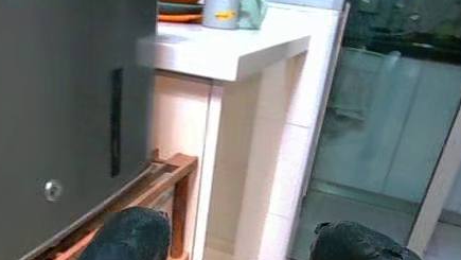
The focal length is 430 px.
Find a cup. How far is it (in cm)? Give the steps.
Position in the image: (223, 1)
Edge pixels: (203, 6), (239, 10)
Size in the image = sqrt((239 - 203)**2 + (10 - 6)**2) = 36 px
Actual size ~ 7.9 cm
Distance = focal length * actual size / size in the image = 430 * 7.9 / 36 = 94.4 cm
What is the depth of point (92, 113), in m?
0.413
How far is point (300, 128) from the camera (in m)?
1.089
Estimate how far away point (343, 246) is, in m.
0.085
